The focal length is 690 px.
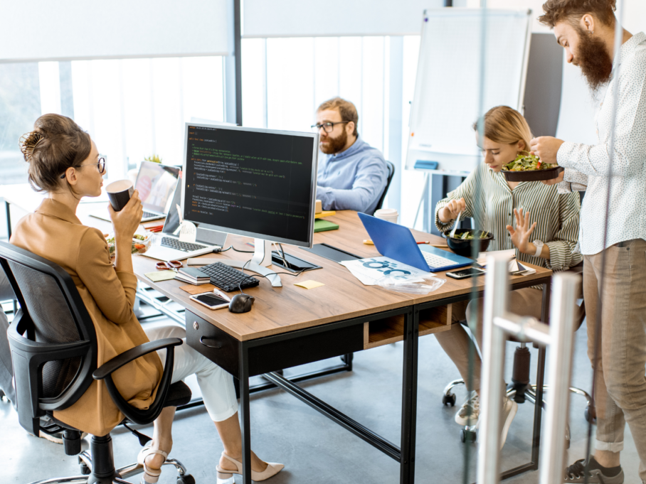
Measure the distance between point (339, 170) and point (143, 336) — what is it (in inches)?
69.4

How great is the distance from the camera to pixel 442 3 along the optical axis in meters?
4.77

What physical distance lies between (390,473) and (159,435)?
0.76 m

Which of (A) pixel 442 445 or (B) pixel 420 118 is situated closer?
(A) pixel 442 445

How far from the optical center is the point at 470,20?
3916 millimetres

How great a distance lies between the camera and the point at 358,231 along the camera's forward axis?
275 centimetres

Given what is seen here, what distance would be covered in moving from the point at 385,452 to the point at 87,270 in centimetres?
109

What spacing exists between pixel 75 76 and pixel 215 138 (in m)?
2.09

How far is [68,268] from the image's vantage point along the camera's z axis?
1.68m

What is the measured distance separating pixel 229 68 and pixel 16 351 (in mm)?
2688

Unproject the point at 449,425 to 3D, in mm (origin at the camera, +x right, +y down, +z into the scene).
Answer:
(466, 677, 2556)

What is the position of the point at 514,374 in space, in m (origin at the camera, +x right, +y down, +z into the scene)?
(0.26, 0.18, 0.96)

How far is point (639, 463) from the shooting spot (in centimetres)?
119

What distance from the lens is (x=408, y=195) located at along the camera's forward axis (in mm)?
4978

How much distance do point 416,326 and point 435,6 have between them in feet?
11.2

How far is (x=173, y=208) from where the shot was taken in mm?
2709

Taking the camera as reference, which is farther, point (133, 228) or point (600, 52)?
point (133, 228)

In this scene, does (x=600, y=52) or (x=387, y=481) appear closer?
(x=600, y=52)

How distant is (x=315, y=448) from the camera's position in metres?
2.43

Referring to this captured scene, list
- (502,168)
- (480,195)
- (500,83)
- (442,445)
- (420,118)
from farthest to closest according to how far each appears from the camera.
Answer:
(420,118) > (442,445) > (502,168) > (500,83) > (480,195)

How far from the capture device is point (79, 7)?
3.54 m

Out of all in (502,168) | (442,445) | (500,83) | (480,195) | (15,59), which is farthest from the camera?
(15,59)

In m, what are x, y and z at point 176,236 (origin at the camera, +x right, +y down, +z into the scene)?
(-0.56, -0.02, 2.65)
